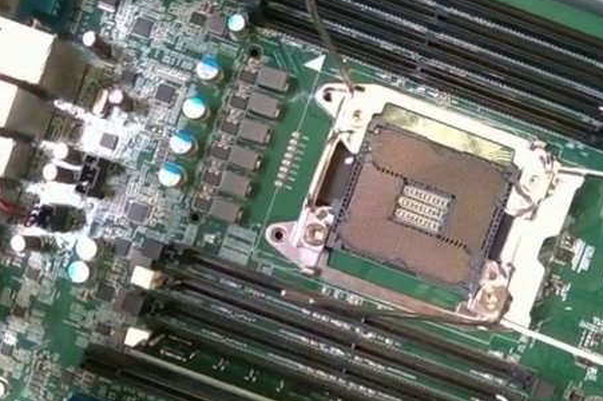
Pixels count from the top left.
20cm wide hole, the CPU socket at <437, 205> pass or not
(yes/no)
Yes
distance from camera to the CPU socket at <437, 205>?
20.0cm
